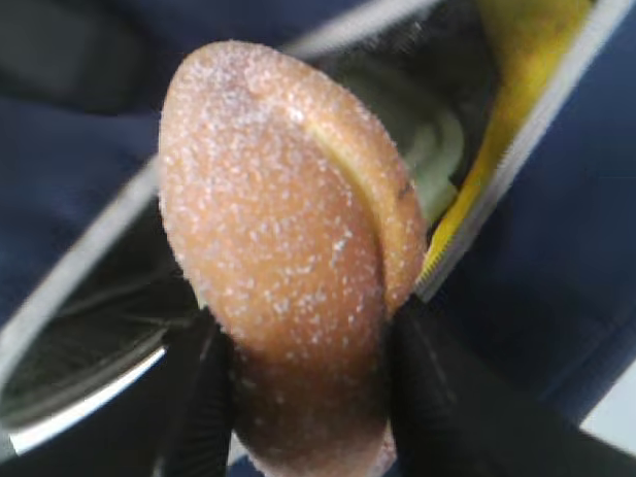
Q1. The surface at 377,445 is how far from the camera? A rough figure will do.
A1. About 0.11 m.

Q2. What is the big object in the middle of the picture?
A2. It looks like a piece of bread, such as a roll, with a floury crust.

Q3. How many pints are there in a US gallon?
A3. There are eight pints in a US gallon.

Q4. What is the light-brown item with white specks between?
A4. The two dark gripper fingers

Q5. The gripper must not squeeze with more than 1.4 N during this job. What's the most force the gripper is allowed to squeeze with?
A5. 1.4 N

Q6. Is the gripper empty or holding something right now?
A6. Holding something

